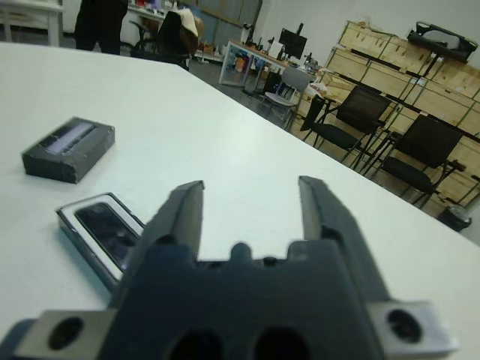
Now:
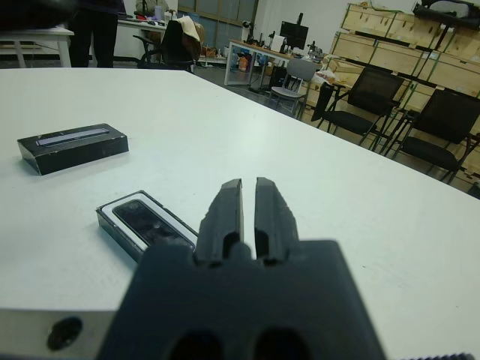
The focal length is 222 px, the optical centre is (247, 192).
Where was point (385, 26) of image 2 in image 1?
[379, 48]
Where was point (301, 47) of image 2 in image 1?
[298, 57]
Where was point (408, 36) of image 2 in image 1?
[400, 60]
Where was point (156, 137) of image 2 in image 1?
[136, 133]
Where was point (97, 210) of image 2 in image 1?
[56, 211]
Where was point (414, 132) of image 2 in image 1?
[395, 153]
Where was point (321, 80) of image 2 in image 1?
[313, 92]
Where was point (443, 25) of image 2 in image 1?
[434, 54]
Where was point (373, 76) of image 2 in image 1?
[362, 94]
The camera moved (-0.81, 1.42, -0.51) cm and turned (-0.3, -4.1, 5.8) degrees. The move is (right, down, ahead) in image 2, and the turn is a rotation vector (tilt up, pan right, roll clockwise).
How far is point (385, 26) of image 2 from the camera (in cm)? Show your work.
In image 1: (379, 48)
Lens distortion: small
Without the rotation = (379, 48) rotated by (0.3, 4.1, -5.8) degrees = (386, 26)
Disparity in x = 386 − 385 = 1 px, too small to triangulate
Estimated depth ≈ 254.5 cm
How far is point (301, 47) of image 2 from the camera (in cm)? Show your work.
In image 1: (298, 57)
Lens distortion: small
Without the rotation = (298, 57) rotated by (0.3, 4.1, -5.8) degrees = (301, 48)
Disparity in y = 48 − 47 = 1 px, too small to triangulate
Estimated depth ≈ 354.3 cm
